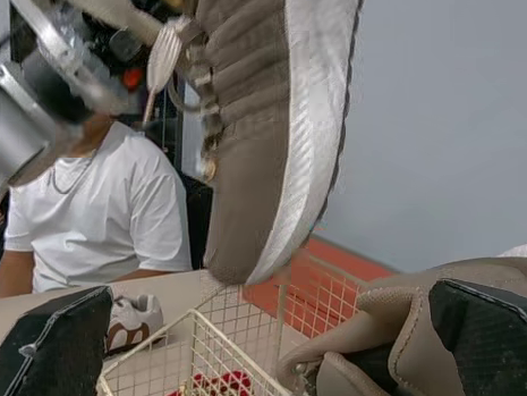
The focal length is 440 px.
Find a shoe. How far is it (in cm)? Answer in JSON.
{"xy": [137, 317], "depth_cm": 56.2}
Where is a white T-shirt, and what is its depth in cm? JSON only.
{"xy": [119, 225], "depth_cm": 92.3}
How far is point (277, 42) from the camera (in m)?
0.156
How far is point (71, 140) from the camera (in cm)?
26.0
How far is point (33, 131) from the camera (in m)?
0.244
